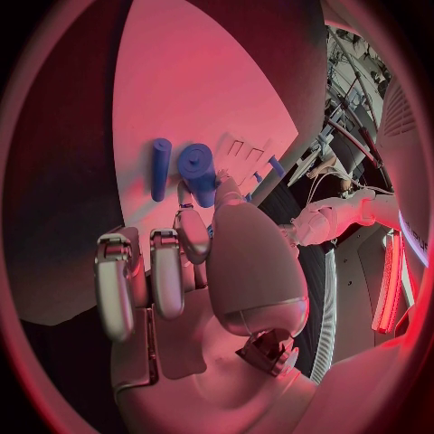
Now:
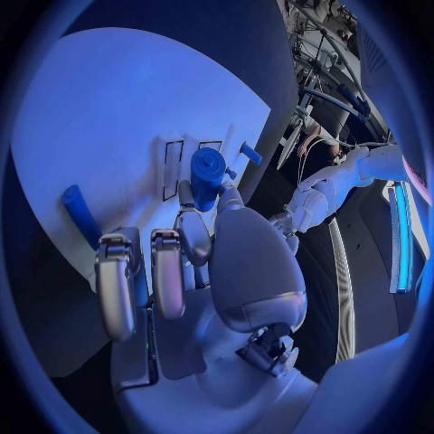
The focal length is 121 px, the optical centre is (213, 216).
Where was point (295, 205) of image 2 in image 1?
[301, 221]
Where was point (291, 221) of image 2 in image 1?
[295, 234]
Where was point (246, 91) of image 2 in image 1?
[286, 117]
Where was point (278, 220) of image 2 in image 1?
[284, 229]
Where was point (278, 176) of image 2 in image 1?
[287, 193]
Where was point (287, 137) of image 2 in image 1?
[303, 159]
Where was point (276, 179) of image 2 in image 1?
[284, 195]
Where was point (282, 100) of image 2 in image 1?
[308, 128]
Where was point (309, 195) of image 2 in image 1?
[315, 216]
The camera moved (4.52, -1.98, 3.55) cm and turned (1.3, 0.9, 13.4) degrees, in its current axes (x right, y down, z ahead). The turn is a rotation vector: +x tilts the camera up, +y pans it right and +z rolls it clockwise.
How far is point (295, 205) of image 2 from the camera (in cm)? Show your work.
Match in image 1: (301, 221)
Lens distortion: too large to triangulate
Estimated depth ≈ 30.0 cm
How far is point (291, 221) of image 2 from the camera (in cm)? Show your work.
Match in image 1: (295, 234)
Lens distortion: too large to triangulate
Estimated depth ≈ 29.7 cm
